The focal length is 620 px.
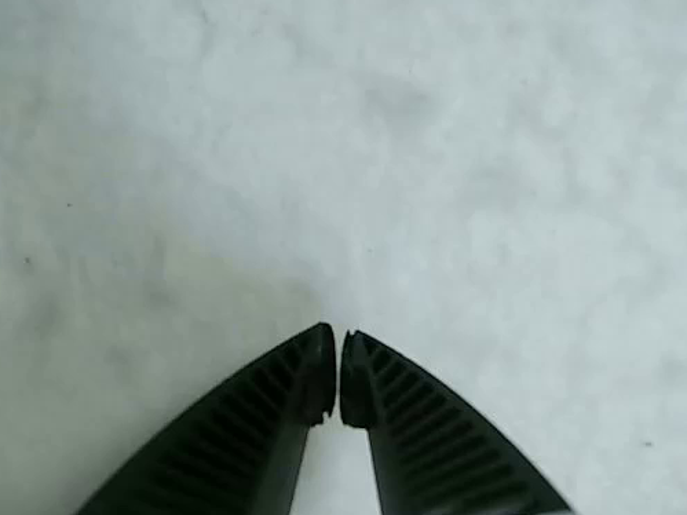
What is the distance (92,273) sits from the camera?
0.469 feet

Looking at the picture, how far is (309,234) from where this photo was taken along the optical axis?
14.4 cm

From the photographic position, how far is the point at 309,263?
14.3cm

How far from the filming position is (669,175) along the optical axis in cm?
14.5

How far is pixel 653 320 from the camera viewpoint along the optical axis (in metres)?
0.141

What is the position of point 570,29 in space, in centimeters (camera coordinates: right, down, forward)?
(5.5, -5.5, 14.9)

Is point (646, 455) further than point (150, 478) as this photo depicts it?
Yes

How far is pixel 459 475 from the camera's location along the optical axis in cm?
9.0

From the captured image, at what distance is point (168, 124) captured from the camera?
0.148m

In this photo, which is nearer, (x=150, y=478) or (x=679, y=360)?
(x=150, y=478)

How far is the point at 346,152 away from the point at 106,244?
0.058 meters

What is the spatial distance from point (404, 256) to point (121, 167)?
68 mm

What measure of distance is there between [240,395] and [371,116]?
7.3 cm

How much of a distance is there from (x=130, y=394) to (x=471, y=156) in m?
0.094

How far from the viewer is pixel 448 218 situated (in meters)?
0.144

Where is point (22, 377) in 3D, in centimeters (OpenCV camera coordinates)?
(-7.0, 2.6, 14.0)

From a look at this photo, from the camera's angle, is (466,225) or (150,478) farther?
(466,225)

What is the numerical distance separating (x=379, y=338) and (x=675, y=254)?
2.86 inches

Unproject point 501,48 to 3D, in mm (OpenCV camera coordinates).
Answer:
(38, -50, 149)

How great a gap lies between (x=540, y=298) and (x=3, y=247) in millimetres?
122

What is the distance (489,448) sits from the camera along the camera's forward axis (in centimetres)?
9.4
